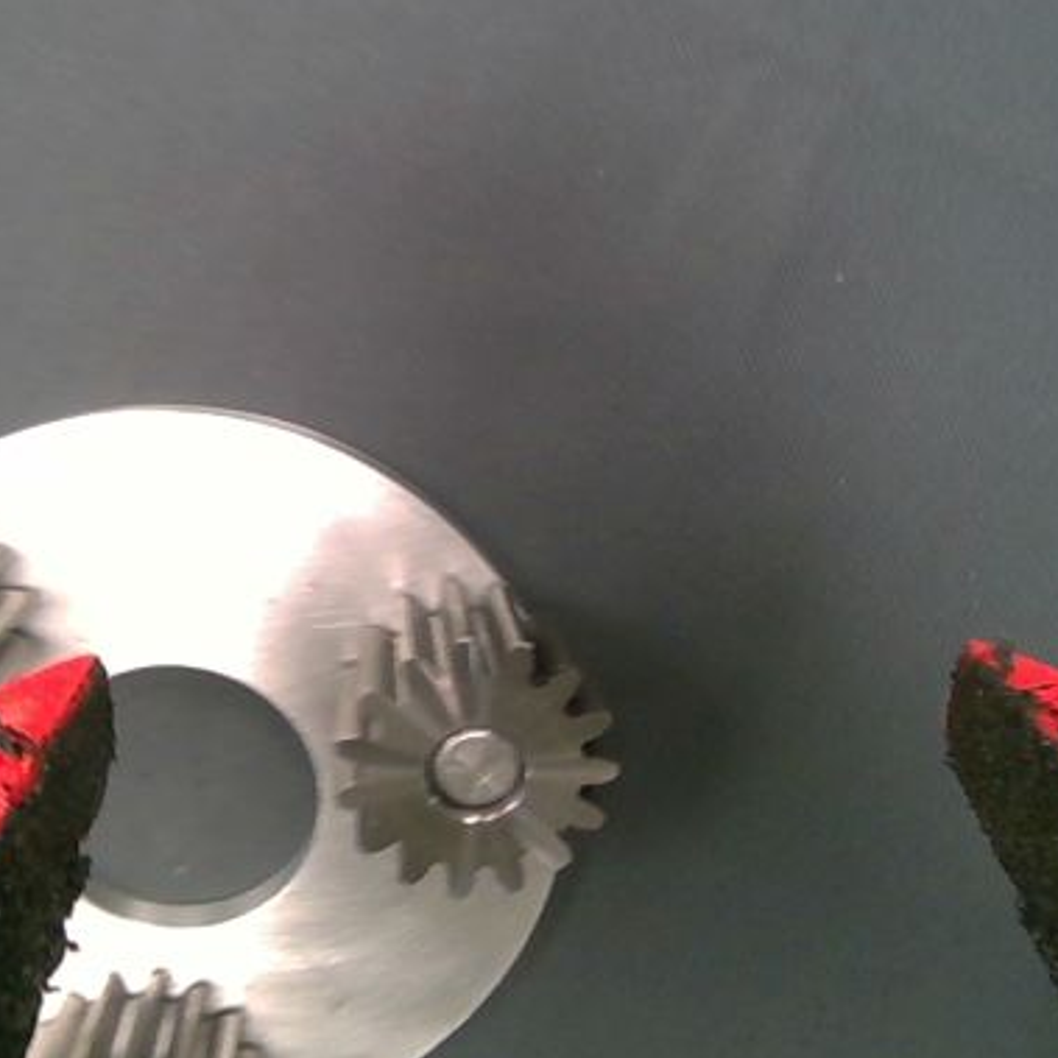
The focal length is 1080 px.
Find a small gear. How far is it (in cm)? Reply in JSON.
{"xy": [464, 738], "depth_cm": 15.4}
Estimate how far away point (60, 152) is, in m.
0.172
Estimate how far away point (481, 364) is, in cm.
18.2
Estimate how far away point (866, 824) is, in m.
0.203
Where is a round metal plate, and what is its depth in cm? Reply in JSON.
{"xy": [221, 542], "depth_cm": 17.6}
